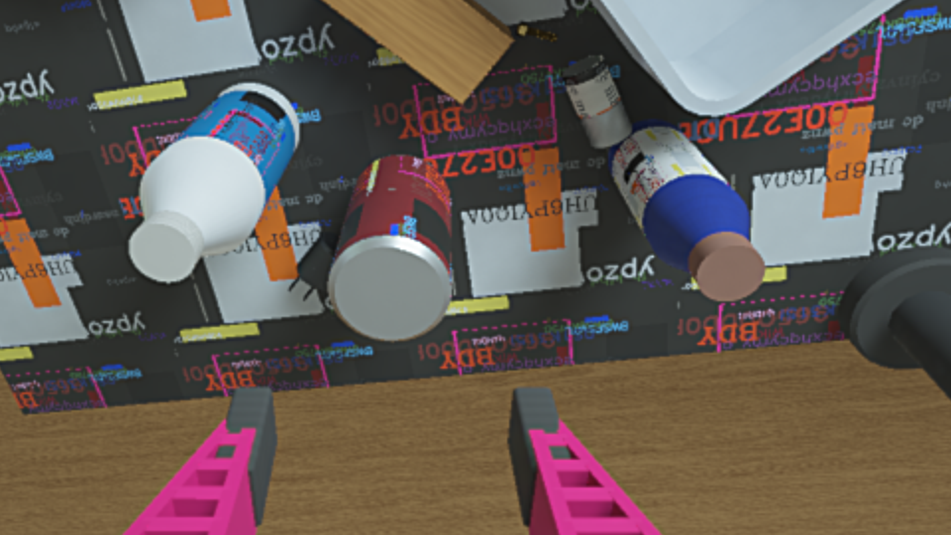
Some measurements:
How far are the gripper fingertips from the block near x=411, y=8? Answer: ~29.7 centimetres
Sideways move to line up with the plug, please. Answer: 5.0 centimetres to the left
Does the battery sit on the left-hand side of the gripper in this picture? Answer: nope
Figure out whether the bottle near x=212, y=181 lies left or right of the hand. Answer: left
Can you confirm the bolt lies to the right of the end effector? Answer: yep
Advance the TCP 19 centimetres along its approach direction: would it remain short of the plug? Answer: yep
